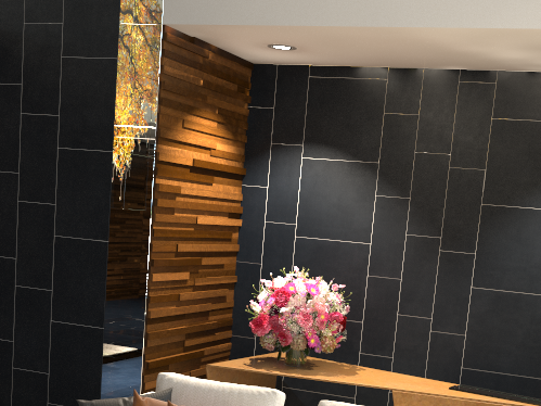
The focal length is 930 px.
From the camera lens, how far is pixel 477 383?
6367 millimetres

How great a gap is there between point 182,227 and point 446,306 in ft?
6.22

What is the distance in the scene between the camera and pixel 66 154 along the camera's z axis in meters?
6.19

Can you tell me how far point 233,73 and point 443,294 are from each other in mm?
2138

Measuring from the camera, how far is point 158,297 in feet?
19.8

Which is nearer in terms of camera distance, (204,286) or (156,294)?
(156,294)

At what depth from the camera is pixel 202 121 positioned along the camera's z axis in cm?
647

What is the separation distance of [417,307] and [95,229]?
2.28 m

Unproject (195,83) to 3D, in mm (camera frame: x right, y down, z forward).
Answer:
(-482, -750, 6336)

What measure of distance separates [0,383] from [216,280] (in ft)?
5.47

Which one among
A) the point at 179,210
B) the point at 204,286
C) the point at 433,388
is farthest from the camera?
the point at 204,286

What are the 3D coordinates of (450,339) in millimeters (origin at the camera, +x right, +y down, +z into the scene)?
(1259, 941, 6460)

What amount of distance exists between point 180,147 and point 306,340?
1.48 metres

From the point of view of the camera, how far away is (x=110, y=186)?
606cm

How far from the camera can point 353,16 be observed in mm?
5483

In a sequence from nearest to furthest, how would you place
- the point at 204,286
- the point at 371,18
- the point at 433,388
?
the point at 371,18, the point at 433,388, the point at 204,286

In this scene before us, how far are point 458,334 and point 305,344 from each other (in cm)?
114

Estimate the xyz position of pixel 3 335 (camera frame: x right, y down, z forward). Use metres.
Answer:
(-1.81, 0.90, 6.34)

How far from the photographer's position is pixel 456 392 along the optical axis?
5.73m

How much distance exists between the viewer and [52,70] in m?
6.24

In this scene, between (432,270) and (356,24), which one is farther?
(432,270)

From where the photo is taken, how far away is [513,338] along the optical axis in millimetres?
6292

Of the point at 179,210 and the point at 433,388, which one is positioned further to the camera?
the point at 179,210
